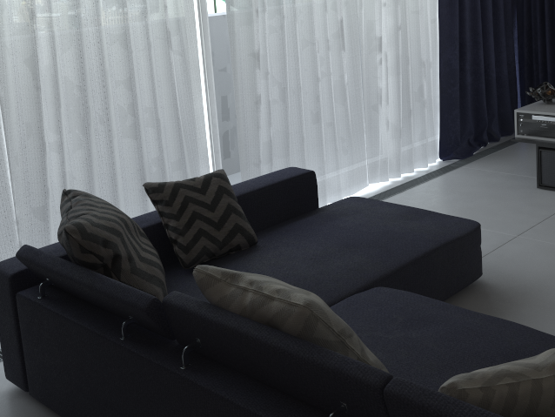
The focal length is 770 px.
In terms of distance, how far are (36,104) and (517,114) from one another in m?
3.07

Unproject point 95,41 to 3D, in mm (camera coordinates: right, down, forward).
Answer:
(-880, -803, 3692)

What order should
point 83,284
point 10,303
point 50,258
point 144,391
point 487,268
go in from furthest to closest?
point 487,268 > point 10,303 > point 50,258 > point 83,284 > point 144,391

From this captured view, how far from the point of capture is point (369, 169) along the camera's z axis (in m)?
5.23

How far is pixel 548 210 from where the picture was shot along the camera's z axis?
4.56m

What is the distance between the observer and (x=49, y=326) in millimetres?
2768

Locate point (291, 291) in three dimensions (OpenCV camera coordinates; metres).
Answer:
(0.04, 0.21, 2.06)

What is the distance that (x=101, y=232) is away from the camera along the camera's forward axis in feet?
8.73

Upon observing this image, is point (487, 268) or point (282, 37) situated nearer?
point (487, 268)

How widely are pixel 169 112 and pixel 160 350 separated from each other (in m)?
1.93

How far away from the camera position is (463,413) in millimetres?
1623

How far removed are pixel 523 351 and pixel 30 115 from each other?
2.35 metres

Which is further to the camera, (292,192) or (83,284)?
(292,192)

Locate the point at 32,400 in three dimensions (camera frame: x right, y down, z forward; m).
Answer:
(-0.91, 0.70, 3.07)

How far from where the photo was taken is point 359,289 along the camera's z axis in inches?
118

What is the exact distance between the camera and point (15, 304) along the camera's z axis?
2956 millimetres

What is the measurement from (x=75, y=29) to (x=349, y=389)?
2410mm

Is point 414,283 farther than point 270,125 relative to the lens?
No

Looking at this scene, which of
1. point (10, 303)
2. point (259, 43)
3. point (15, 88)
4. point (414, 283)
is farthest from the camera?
point (259, 43)

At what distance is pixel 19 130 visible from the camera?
355 centimetres

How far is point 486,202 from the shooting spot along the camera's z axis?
480cm

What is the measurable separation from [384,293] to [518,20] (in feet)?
13.7

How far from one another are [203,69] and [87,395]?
212cm
